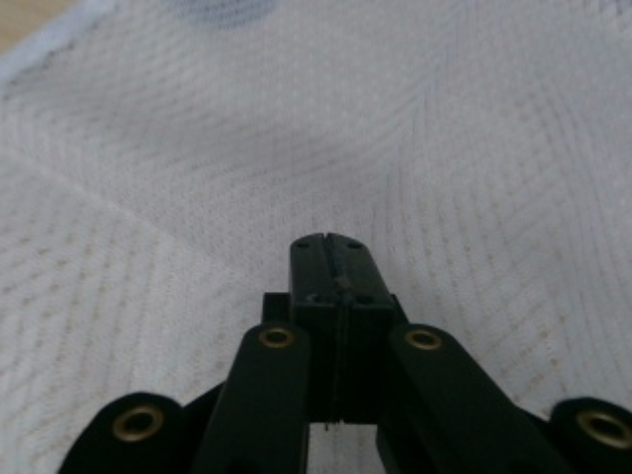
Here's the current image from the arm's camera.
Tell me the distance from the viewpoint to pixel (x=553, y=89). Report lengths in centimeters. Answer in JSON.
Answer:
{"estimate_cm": 17.4}
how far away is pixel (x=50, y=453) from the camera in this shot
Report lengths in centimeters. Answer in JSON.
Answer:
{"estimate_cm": 10.0}
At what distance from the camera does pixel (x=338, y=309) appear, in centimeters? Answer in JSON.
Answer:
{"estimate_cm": 7.6}
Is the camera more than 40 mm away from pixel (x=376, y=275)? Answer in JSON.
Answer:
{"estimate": true}
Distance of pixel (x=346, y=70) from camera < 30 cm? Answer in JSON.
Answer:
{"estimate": true}
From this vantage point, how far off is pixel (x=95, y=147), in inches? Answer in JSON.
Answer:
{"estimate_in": 5.5}
